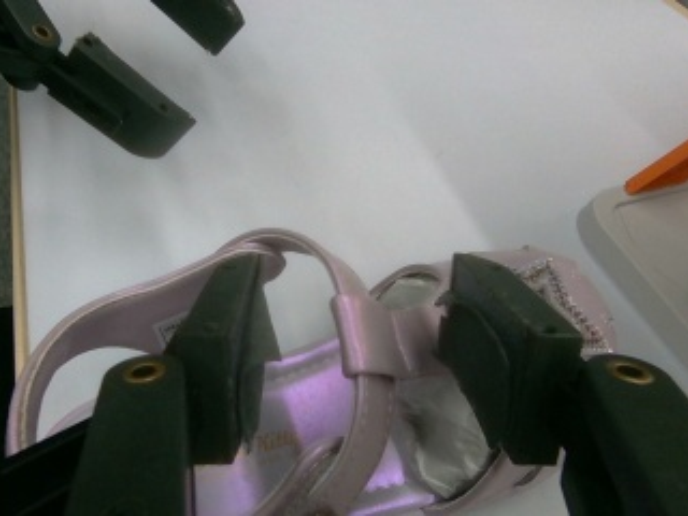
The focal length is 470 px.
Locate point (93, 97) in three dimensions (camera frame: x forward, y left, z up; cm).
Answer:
(13.6, 7.6, 4.8)

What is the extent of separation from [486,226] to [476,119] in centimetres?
7.8

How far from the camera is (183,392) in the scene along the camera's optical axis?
0.06 meters

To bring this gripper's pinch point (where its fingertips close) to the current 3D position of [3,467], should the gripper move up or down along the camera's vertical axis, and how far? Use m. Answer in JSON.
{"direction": "down", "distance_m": 0.020}

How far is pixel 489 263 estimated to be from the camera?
97 millimetres

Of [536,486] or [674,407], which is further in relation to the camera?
[536,486]

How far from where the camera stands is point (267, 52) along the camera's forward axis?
0.846 ft

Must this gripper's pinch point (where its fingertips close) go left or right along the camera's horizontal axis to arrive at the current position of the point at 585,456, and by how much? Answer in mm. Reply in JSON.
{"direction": "right", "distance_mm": 33}

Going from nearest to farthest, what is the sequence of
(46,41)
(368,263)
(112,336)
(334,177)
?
(112,336), (46,41), (368,263), (334,177)

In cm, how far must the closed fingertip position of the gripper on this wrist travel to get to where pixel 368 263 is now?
7.6

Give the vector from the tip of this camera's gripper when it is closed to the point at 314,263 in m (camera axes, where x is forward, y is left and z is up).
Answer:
(0.070, 0.013, 0.004)

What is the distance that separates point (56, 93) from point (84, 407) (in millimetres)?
92

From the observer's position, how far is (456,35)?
0.31 meters

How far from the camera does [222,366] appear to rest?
6.7 centimetres

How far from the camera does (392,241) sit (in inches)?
7.78

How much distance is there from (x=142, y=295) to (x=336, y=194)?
4.88 inches

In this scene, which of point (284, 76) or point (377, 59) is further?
point (377, 59)

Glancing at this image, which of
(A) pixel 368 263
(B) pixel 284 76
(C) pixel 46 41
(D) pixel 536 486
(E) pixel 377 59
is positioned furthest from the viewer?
(E) pixel 377 59

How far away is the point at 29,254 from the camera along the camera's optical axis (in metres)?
0.16

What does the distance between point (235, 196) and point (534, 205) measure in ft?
0.47

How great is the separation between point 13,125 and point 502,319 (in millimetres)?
214

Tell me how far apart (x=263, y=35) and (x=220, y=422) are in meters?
0.25

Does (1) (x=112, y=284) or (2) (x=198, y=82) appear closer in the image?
(1) (x=112, y=284)

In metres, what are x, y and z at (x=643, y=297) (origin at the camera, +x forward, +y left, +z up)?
(0.203, -0.125, -0.017)

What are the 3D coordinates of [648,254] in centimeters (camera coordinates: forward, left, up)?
(21.3, -13.3, 0.1)

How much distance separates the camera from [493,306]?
84mm

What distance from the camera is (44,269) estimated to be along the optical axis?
157 millimetres
